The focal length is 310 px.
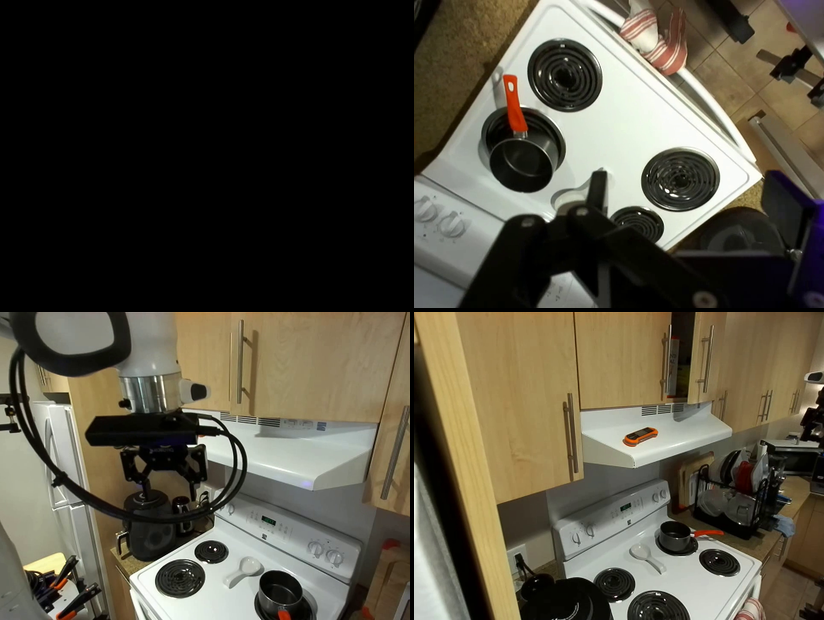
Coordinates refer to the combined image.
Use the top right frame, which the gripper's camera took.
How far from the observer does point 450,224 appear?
2.580 feet

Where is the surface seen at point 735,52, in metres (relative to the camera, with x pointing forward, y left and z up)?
(1.607, -0.604, 0.524)

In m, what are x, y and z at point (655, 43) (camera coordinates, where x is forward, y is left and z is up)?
(0.800, -0.094, 0.281)

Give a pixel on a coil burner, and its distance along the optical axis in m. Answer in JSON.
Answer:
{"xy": [681, 180], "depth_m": 0.941}

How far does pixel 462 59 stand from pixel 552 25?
273mm

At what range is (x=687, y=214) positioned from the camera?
1007 millimetres

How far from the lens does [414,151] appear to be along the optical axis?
966 millimetres

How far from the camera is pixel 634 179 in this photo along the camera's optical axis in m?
0.947

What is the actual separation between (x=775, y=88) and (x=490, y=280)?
73.98 inches

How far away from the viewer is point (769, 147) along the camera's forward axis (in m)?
1.472

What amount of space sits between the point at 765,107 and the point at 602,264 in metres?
1.872

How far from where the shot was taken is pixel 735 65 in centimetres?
163.7

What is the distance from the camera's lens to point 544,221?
0.115 meters

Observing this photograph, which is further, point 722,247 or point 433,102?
point 722,247

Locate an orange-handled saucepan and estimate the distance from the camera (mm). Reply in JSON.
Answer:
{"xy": [523, 163], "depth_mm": 911}

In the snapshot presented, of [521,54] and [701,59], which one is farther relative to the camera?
[701,59]

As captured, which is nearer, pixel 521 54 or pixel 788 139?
pixel 521 54

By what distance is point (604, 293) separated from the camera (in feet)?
0.334

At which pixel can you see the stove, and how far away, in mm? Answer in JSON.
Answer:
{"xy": [619, 115], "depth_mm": 843}

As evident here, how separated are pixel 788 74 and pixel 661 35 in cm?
38.4
